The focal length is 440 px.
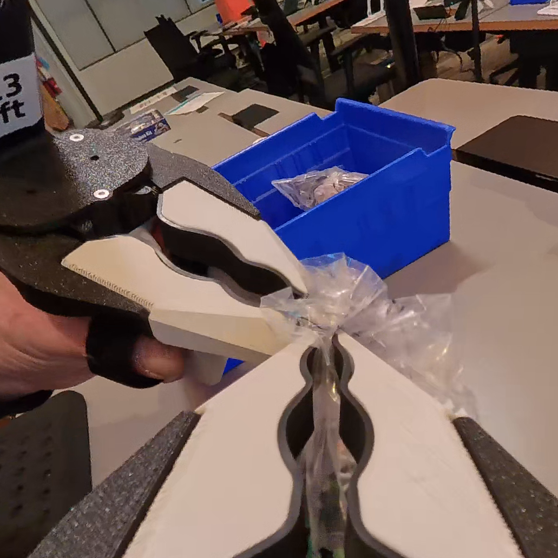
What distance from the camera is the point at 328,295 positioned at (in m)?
0.153

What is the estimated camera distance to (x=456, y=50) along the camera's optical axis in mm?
2399

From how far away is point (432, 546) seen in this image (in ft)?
0.190

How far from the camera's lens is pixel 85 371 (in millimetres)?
228

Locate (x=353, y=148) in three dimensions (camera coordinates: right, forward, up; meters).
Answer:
(0.093, 0.555, 0.147)

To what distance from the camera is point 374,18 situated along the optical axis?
3.101 metres

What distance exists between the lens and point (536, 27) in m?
1.856

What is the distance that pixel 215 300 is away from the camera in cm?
15.9

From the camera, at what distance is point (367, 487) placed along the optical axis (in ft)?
0.230

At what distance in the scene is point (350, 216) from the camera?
0.370 m

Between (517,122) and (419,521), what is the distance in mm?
623

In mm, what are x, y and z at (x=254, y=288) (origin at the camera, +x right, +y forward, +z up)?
(-9, 179, -5)

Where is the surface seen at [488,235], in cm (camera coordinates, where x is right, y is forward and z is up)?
(20.0, 41.1, 3.8)
